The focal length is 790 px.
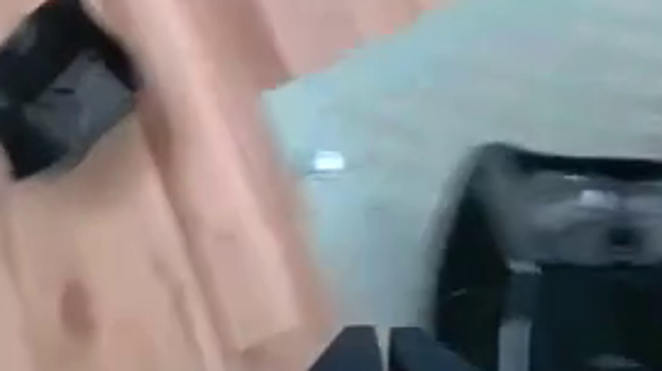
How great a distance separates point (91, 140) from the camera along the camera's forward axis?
1.411ft

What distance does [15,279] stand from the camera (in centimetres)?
41.9

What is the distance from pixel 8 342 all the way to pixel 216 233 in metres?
0.125

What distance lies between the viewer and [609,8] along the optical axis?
220mm

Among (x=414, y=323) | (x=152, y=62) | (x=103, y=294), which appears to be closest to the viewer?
(x=414, y=323)

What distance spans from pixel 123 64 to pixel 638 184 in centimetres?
31.4

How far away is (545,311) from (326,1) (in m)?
0.290

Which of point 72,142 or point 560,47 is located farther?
point 72,142

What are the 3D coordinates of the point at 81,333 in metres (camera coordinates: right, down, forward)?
(-0.127, 0.075, 0.398)

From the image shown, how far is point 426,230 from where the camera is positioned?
0.692 ft

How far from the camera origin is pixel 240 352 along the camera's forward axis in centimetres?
37.3

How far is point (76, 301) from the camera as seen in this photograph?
40.5 cm

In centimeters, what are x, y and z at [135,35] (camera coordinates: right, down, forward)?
(-11.2, -8.6, 45.6)

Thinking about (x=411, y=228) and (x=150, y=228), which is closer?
(x=411, y=228)

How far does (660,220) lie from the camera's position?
0.571 ft

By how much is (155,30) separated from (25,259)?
147 mm

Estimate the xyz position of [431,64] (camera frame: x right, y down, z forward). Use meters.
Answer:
(0.028, -0.034, 0.227)

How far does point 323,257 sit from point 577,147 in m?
0.073

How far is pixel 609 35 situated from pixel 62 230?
1.008 feet

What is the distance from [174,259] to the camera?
39.9 centimetres

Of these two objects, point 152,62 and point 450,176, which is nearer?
point 450,176

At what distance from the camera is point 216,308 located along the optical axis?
38.3cm

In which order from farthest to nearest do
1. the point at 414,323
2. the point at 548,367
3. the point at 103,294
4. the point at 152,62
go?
the point at 152,62 → the point at 103,294 → the point at 414,323 → the point at 548,367
